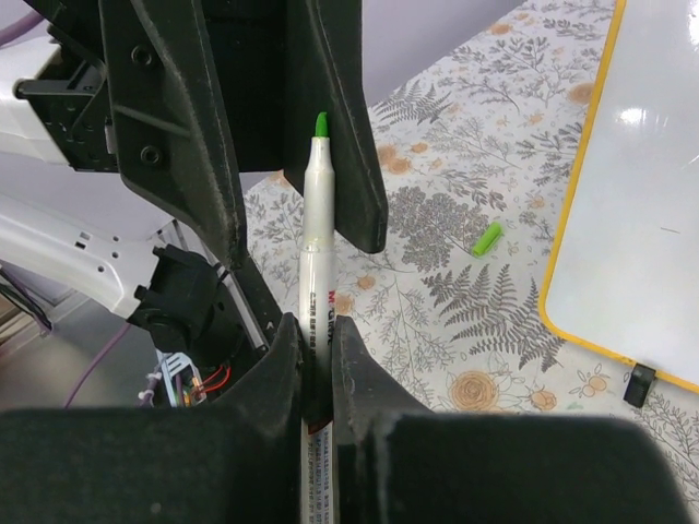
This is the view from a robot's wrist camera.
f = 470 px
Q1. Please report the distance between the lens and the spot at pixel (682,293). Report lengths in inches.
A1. approximately 13in

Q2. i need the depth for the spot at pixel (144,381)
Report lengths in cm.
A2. approximately 56cm

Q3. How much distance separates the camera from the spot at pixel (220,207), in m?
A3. approximately 0.10m

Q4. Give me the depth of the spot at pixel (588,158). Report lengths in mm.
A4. approximately 348mm

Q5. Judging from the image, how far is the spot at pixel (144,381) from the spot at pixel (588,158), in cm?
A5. approximately 52cm

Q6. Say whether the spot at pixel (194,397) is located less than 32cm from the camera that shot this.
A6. no

